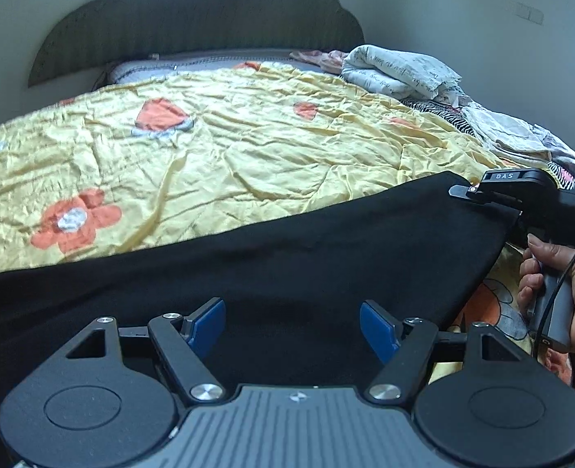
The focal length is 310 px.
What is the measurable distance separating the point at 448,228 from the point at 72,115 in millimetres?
642

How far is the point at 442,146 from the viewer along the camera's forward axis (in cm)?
46.4

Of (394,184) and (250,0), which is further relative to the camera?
(250,0)

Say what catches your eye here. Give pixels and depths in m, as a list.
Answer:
- black pants [301, 253]: 0.233 m
- yellow bedspread [219, 142]: 0.384 m

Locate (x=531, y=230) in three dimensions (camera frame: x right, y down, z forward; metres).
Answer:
(0.255, -0.004, 0.244)

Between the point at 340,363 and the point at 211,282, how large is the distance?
0.329 ft

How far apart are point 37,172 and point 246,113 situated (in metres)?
0.341

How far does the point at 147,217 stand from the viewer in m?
0.250

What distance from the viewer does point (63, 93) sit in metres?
0.980

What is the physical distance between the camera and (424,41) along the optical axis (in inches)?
64.20

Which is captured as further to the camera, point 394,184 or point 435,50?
point 435,50

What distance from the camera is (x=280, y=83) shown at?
668 mm

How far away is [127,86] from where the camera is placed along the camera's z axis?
59.6 cm

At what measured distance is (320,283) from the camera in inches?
8.36

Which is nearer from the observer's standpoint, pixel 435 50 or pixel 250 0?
pixel 250 0

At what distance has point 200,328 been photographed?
108 mm

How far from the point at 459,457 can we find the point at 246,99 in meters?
0.593

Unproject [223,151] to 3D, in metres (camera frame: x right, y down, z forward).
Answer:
(-0.080, -0.102, 0.365)
